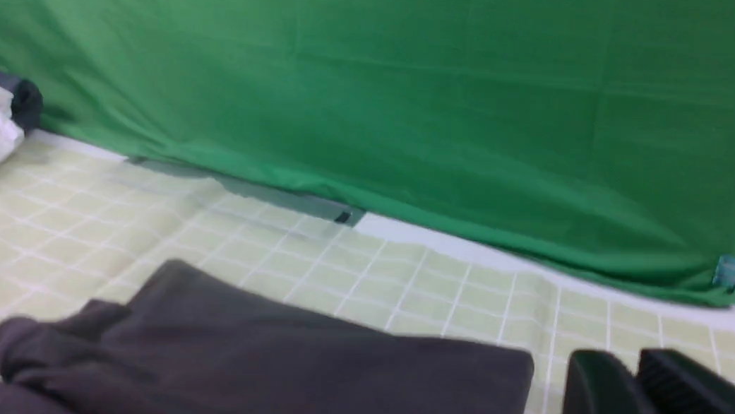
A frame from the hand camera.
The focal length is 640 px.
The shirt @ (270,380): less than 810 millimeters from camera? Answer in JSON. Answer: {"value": true}
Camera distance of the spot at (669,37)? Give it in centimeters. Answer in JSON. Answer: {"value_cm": 58.2}
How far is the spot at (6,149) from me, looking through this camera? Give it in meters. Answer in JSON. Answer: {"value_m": 0.759}
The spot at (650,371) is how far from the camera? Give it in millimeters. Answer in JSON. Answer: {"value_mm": 99}
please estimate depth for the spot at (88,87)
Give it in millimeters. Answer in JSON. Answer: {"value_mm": 861}
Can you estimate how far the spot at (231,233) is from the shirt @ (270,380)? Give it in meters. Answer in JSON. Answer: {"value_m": 0.268}
